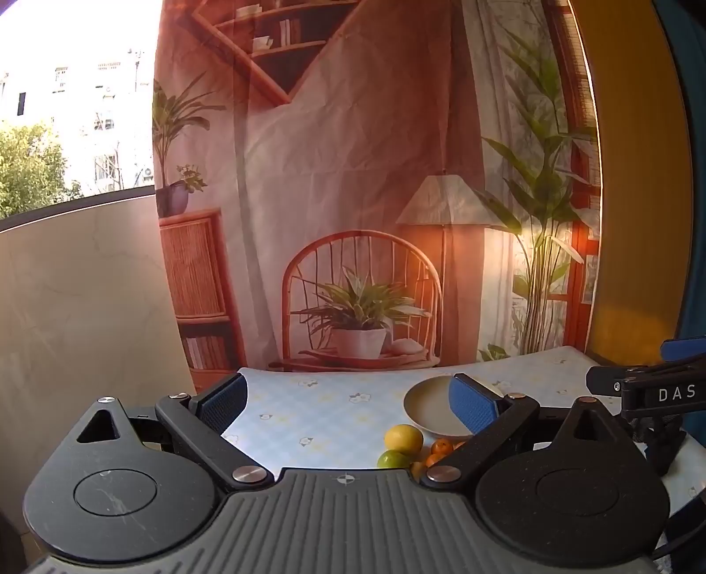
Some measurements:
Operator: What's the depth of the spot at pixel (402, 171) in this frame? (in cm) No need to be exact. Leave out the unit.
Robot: 72
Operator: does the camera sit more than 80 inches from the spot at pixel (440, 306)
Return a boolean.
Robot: False
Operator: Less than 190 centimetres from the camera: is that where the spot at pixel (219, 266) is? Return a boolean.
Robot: True
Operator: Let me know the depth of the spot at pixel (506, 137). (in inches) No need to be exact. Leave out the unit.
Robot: 27
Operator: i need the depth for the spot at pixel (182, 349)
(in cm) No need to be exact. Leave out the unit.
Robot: 105
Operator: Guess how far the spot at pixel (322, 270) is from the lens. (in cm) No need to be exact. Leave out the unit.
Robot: 80
